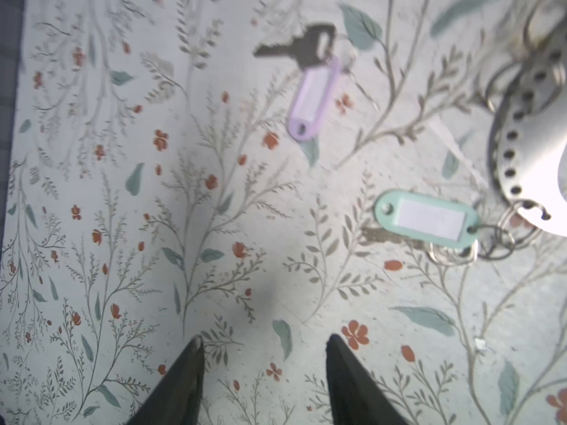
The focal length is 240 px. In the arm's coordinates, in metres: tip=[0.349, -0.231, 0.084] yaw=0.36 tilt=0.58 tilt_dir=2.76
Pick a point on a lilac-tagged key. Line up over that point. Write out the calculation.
Lilac-tagged key: pixel (317, 86)
Spot straight below the gripper: (309, 285)
Offset right in the picture: about 0.004 m
Offset up in the picture: about 0.118 m
Picture right, in the arm's axes = (cos(yaw), sin(yaw)) = (cos(0.36), sin(0.36)) = (0.936, 0.352)
Picture up, in the arm's axes = (-sin(yaw), cos(yaw)) = (-0.352, 0.936)
Move = offset right * picture right + offset up * picture up = 0.004 * (0.936, 0.352) + 0.118 * (-0.352, 0.936) = (-0.038, 0.112) m
New position = tip + move = (0.349, -0.231) + (-0.038, 0.112) = (0.311, -0.119) m
Distance to move = sqrt((-0.038)^2 + 0.112^2) = 0.118 m
Lined up before moving (within 0.02 m)? 0.118 >= 0.02, so no
